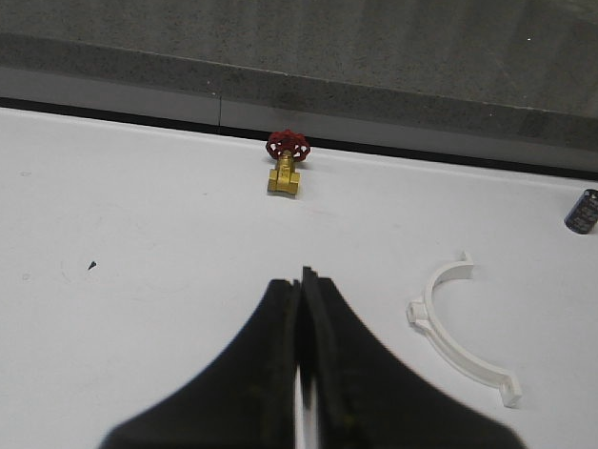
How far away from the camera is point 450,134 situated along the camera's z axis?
1.927 ft

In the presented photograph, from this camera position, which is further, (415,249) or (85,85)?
(85,85)

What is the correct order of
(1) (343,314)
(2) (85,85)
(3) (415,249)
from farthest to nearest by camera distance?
1. (2) (85,85)
2. (3) (415,249)
3. (1) (343,314)

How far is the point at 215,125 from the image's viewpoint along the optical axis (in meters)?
0.587

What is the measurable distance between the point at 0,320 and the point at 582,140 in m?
0.649

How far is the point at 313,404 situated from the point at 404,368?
21 millimetres

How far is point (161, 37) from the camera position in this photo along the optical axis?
546 mm

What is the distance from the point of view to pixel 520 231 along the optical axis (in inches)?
21.05

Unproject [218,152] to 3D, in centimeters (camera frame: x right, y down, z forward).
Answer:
(-9.8, -8.8, 56.4)

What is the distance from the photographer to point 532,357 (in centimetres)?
41.4

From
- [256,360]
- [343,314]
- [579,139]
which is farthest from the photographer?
[579,139]

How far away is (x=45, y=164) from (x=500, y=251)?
19.55 inches

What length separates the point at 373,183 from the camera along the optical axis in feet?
1.853

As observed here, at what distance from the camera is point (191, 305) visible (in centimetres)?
40.1

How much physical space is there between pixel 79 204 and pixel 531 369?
0.443m

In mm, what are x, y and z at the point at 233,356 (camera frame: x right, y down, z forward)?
(-11, 23, 84)

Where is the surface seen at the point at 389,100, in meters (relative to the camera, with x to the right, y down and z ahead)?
(0.108, -0.147, 0.551)

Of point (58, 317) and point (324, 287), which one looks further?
point (58, 317)

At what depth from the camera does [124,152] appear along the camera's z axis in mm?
535

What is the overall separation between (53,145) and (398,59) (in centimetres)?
43.0

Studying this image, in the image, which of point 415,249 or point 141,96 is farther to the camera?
point 141,96

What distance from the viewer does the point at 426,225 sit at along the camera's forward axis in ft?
1.714
